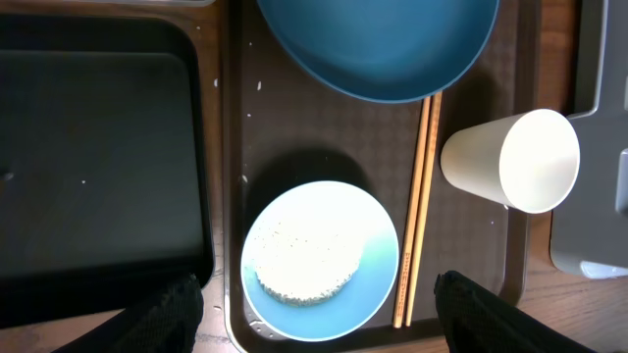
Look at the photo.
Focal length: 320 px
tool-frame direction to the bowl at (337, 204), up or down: down
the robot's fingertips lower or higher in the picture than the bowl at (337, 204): lower
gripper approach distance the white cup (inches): 5.4
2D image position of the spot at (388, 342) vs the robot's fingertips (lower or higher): lower
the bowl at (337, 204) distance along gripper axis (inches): 6.2
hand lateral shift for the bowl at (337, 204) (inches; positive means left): -0.7
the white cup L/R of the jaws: right
